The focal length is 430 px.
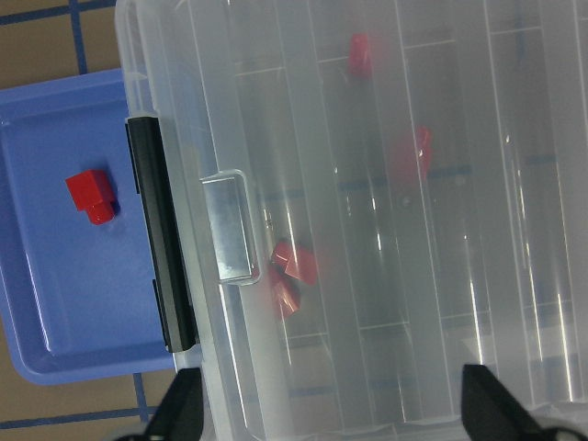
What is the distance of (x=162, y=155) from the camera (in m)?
0.309

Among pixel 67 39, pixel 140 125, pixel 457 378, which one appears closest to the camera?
pixel 457 378

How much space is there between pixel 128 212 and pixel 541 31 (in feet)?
1.403

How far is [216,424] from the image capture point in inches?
11.03

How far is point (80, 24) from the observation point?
47.6cm

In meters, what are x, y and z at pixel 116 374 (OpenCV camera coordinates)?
(-0.207, 0.175, 0.489)

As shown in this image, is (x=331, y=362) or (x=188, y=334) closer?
(x=331, y=362)

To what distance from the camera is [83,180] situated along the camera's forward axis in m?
0.461

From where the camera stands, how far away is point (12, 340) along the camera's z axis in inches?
19.09

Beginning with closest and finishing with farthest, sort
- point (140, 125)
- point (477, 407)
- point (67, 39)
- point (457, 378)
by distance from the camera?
point (477, 407) → point (457, 378) → point (140, 125) → point (67, 39)

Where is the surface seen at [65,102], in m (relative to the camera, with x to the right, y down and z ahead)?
(-0.255, -0.132, 0.470)

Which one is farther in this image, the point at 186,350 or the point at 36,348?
the point at 36,348

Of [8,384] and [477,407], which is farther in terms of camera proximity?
[8,384]

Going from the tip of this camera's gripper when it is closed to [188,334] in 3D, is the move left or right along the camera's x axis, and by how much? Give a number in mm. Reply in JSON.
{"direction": "left", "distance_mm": 91}

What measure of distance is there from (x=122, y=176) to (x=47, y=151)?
0.092 meters

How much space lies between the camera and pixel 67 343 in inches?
19.94

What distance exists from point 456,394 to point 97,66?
1.575ft

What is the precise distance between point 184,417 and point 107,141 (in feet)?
1.414

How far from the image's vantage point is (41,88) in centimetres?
45.6

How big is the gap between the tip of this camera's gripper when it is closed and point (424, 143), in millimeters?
164

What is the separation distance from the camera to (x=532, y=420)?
11.1cm

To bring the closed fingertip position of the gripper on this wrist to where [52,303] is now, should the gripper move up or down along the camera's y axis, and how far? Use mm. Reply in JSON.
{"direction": "down", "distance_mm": 39}

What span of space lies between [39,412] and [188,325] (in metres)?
0.351

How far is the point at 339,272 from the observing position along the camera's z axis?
0.274 metres

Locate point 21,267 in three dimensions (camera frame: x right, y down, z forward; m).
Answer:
(-0.320, 0.053, 0.494)

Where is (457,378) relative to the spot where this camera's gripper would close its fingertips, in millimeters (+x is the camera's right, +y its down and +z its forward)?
(91, 43, 113)

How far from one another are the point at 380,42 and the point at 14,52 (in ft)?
1.443
